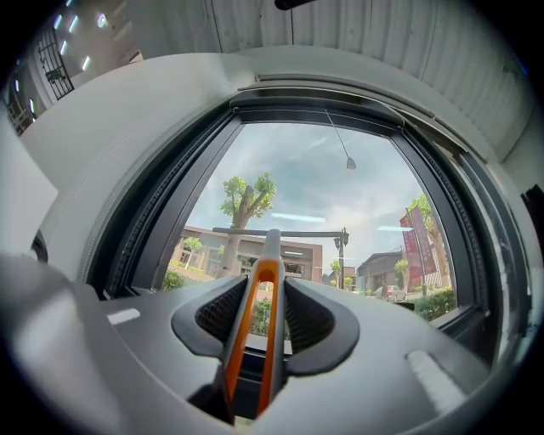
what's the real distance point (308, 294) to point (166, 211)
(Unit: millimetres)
312 millimetres

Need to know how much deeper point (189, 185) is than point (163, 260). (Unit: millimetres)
72 millimetres

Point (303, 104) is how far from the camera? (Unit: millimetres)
428 millimetres

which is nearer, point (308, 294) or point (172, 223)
point (308, 294)

